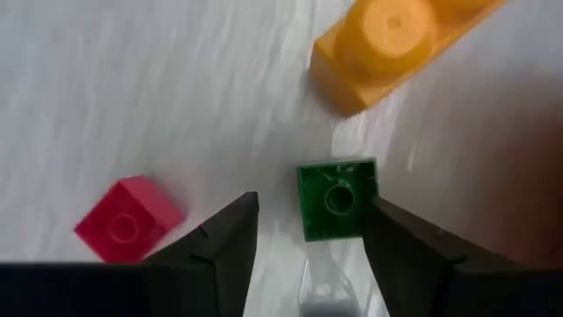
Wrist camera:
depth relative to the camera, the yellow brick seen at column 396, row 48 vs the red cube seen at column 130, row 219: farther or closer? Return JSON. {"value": "closer"}
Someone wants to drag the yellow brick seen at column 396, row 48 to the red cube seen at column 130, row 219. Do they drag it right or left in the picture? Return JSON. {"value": "left"}
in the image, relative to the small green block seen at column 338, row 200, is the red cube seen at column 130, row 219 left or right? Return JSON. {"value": "left"}
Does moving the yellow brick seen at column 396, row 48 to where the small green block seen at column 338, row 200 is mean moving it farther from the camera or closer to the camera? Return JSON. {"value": "farther"}
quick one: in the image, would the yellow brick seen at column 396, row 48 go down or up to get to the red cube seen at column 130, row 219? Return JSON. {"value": "down"}
